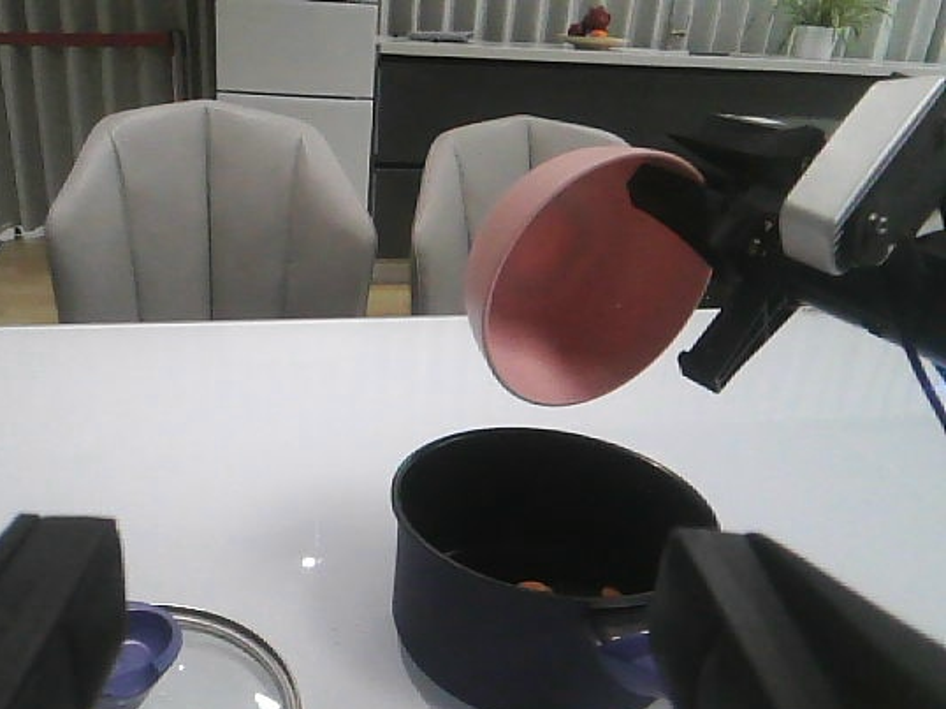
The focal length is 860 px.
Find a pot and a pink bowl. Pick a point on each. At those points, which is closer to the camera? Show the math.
Pot: at (533, 528), depth: about 55.4 cm
Pink bowl: at (584, 285), depth: about 45.3 cm
Depths: 45.3 < 55.4
Closer: pink bowl
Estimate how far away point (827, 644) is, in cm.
8.1
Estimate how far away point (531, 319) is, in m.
0.451
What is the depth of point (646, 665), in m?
0.364
